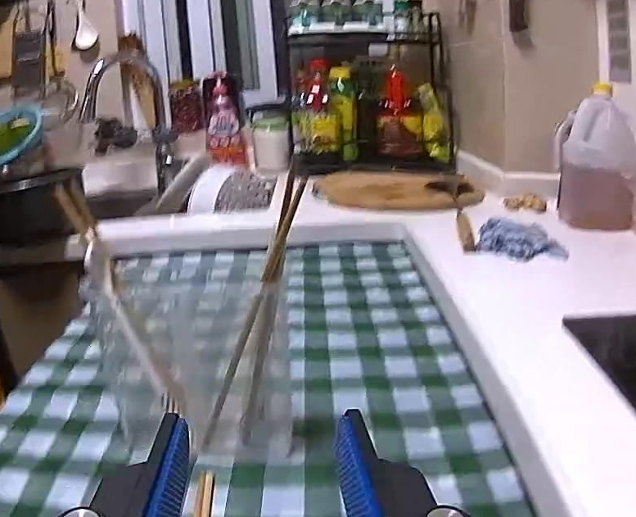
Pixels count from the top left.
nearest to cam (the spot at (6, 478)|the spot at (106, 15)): the spot at (6, 478)
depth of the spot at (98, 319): 344 millimeters
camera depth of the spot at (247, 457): 380 millimeters
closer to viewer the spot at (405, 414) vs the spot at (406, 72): the spot at (405, 414)
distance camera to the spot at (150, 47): 1382 millimeters
